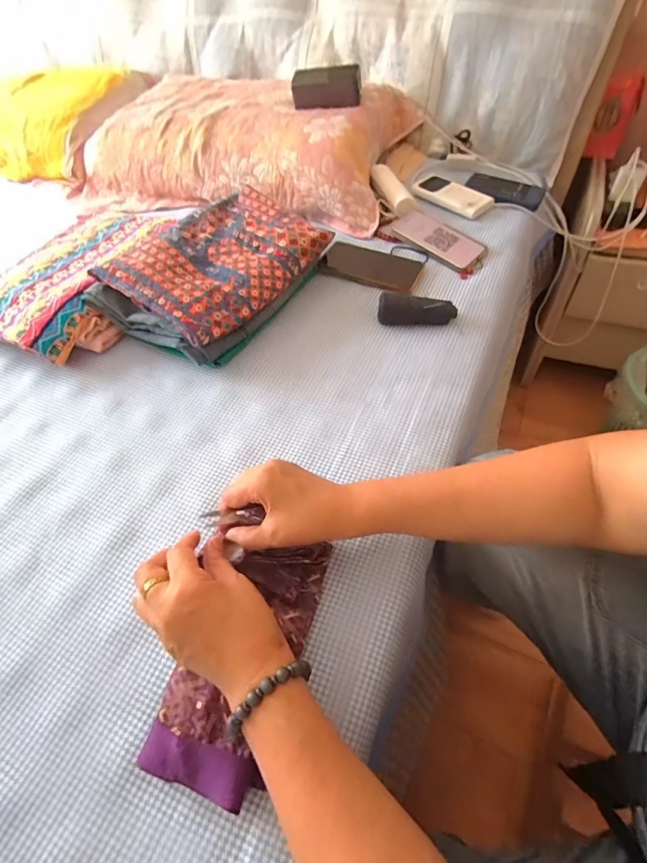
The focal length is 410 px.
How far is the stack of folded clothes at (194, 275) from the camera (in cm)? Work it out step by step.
Edges: (124, 332), (306, 219)
Real size: about 32.6 cm
Apparent size = sqrt((306 - 124)^2 + (332 - 219)^2) = 214 px
Depth = focal length * real size / apparent size = 410 * 32.6 / 214 = 62.5 cm
